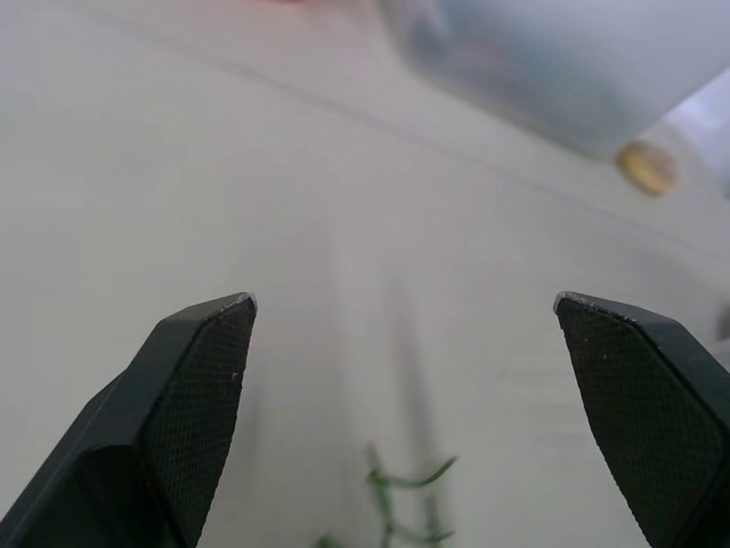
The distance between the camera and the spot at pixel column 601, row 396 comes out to 0.08 m.
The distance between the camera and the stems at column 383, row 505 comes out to 0.17 m.
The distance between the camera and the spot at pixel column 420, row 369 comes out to 0.22 m.
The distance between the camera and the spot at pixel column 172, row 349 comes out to 0.07 m.
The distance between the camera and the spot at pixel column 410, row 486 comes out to 0.18 m.
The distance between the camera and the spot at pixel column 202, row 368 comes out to 0.07 m.
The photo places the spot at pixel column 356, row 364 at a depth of 0.20 m.
